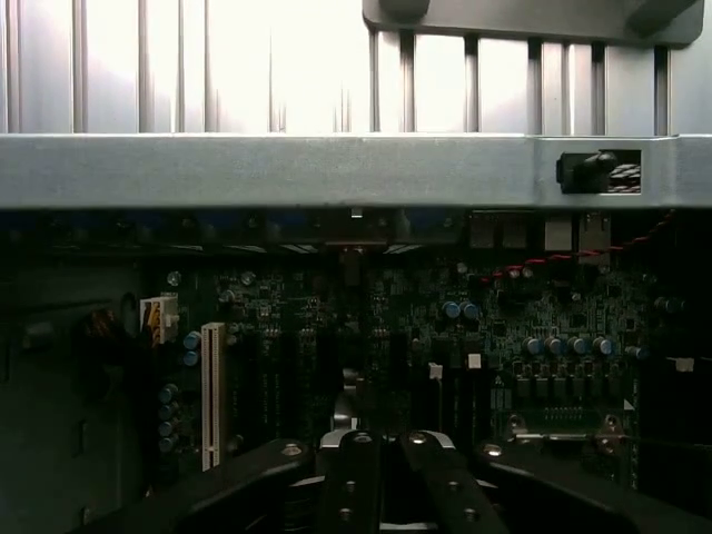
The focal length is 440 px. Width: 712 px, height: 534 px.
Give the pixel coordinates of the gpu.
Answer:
(352, 385)

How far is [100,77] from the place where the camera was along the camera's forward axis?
0.259 m

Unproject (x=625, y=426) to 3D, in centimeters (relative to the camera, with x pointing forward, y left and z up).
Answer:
(24.9, -15.6, -8.9)

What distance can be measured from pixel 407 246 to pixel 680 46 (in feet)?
0.818

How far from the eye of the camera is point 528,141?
3.85 inches

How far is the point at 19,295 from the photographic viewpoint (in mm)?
152

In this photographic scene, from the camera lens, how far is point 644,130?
0.269 metres

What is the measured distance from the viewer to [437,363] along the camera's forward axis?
0.244 meters

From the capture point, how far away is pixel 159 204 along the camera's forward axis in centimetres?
9.6

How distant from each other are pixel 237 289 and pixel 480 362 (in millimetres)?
138

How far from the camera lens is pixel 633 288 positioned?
25.0cm

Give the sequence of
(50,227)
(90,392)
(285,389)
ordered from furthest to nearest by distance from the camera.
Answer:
(285,389)
(90,392)
(50,227)

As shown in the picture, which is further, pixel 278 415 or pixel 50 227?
pixel 278 415

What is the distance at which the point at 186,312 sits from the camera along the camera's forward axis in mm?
245

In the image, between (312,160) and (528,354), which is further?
(528,354)

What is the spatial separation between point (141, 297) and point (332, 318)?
10.6cm

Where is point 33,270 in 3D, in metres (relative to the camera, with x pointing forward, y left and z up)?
(0.159, 0.118, 0.001)

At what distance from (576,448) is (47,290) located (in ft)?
0.895
